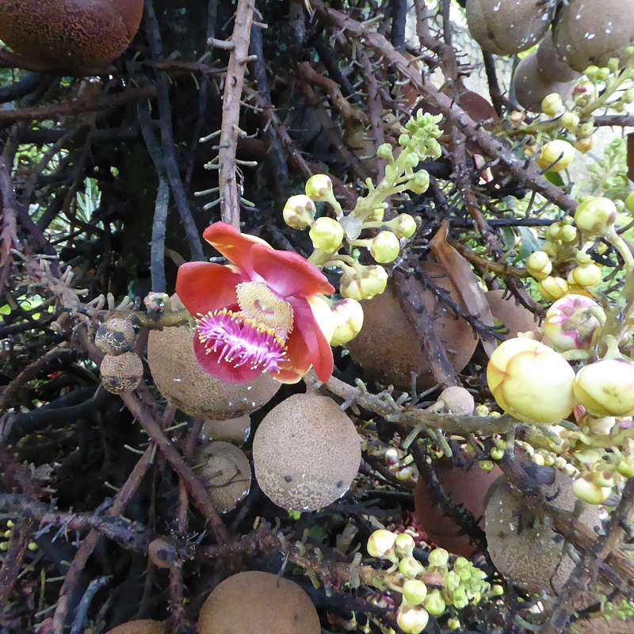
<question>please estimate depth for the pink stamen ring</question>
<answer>about 17.0 inches</answer>
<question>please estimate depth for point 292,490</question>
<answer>about 19.6 inches</answer>
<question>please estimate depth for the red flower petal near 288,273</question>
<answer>about 15.8 inches</answer>
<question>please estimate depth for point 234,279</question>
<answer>about 17.8 inches</answer>
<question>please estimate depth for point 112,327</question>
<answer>about 16.9 inches</answer>
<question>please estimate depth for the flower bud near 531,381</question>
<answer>about 13.4 inches</answer>
